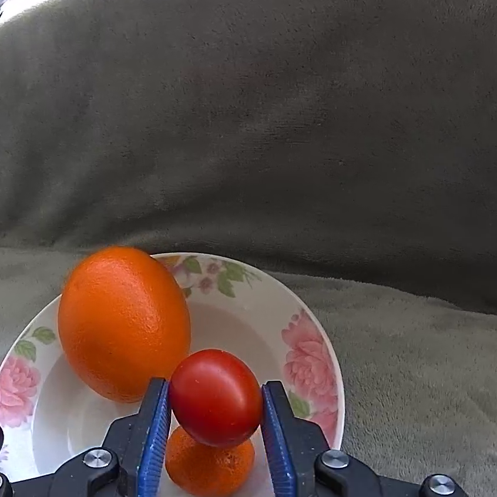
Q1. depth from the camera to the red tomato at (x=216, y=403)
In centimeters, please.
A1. 10.5 cm

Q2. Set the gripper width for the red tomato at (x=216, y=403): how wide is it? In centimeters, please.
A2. 2.8 cm

